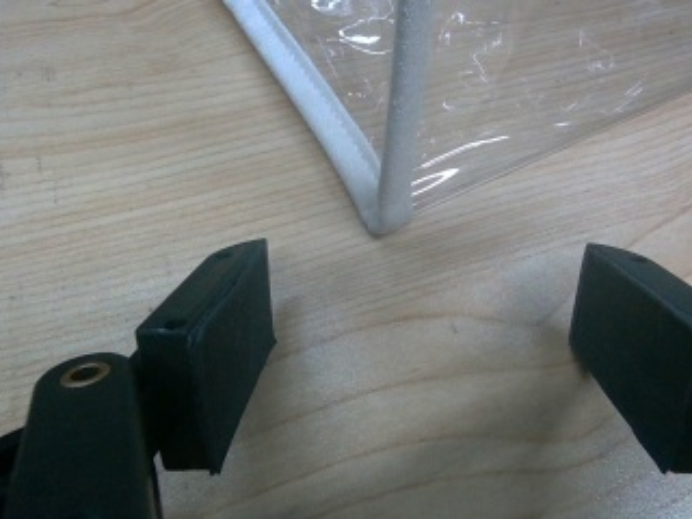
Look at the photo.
Prompt: the depth at pixel (647,491) in centimeters? No need to be exact. Write numbers in words.
Response: nine centimetres

Prompt: From the camera, how far is pixel (297,375) in centimeters? No need to be exact. Write numbers in words.
Response: ten centimetres

Prompt: Next: pixel (189,366) or pixel (169,238), which is closer to the camera?
Response: pixel (189,366)

